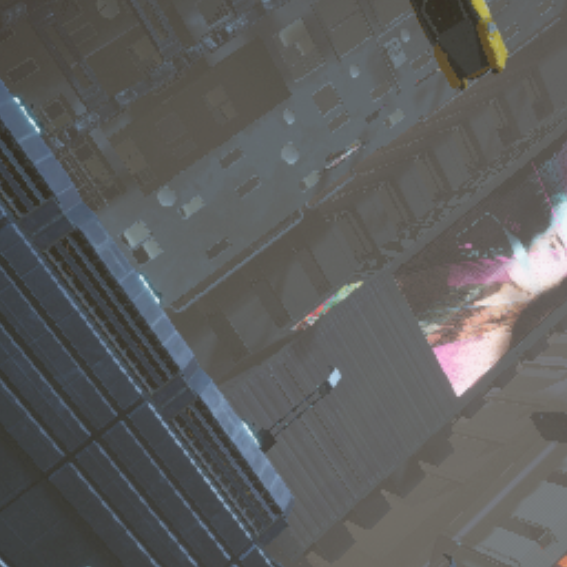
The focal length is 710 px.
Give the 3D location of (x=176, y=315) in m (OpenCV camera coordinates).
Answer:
(-5.34, 1.87, 35.61)

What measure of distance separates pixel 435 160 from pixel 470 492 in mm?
33940

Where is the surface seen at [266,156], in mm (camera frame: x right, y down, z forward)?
(-821, -5696, 36413)

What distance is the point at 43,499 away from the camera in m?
19.3

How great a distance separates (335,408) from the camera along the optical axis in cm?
3587

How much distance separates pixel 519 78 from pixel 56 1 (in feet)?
87.9

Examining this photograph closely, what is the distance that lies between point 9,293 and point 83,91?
46.4 ft

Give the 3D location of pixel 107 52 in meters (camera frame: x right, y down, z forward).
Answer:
(-7.96, -9.90, 34.90)

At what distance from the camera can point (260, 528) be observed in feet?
73.9

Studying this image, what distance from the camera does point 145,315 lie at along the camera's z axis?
2122 cm

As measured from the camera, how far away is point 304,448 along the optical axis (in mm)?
35002

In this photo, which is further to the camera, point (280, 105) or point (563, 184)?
point (563, 184)

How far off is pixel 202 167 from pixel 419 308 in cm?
3141

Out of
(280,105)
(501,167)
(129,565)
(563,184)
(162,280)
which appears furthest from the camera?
(563,184)

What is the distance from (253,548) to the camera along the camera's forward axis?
21.7m

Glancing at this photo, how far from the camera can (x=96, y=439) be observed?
65.7ft

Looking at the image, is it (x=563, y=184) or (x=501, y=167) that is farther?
(x=563, y=184)

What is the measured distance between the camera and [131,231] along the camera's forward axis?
3346cm

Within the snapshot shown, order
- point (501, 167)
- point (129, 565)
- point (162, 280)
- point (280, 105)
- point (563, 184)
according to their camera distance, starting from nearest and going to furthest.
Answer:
point (129, 565) < point (162, 280) < point (280, 105) < point (501, 167) < point (563, 184)

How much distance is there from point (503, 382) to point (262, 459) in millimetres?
25942

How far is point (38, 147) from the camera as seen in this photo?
20.5 m

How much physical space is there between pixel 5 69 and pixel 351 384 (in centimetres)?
2081
